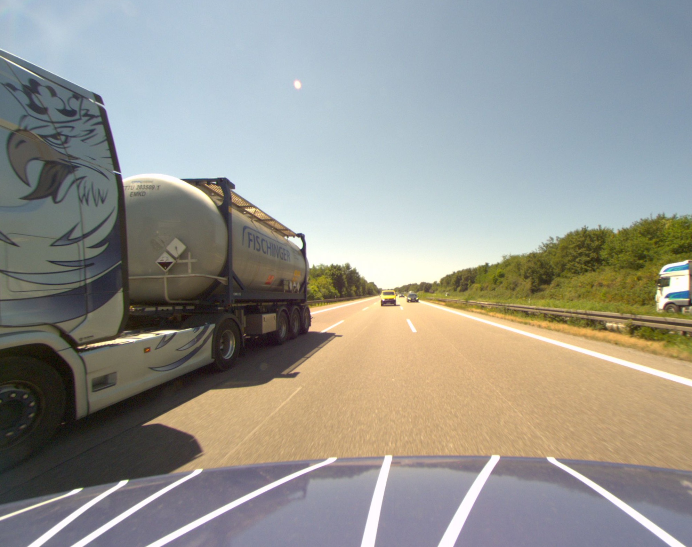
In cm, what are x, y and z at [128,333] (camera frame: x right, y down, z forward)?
(-279, 82, 455)

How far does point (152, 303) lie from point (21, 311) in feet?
10.7

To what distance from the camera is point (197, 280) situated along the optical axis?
21.5 feet

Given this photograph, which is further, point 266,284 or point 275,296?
point 275,296

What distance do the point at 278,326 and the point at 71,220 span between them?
20.2 feet

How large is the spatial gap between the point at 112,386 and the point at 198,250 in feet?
9.47

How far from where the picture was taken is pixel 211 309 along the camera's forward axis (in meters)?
7.12

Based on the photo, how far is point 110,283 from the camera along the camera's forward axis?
14.2 feet

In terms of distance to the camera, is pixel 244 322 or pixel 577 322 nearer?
pixel 244 322

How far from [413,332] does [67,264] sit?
35.8ft

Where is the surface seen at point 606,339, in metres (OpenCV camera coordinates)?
(8.23, 2.05, 8.77)

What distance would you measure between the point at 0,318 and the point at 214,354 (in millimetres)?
3380

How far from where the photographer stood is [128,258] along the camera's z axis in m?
4.60

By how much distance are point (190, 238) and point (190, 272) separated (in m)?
0.66

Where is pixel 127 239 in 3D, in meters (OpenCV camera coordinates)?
(-2.76, -0.41, 4.59)

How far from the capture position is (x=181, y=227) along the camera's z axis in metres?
6.53

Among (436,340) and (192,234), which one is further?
(436,340)

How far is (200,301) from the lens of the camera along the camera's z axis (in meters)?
7.12

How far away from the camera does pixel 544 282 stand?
196ft

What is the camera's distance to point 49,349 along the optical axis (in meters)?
3.54

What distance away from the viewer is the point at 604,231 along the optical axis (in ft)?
166

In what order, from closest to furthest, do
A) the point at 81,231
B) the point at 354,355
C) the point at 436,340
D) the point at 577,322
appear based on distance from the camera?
the point at 81,231, the point at 354,355, the point at 436,340, the point at 577,322

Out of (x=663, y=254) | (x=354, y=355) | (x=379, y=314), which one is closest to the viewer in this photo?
(x=354, y=355)
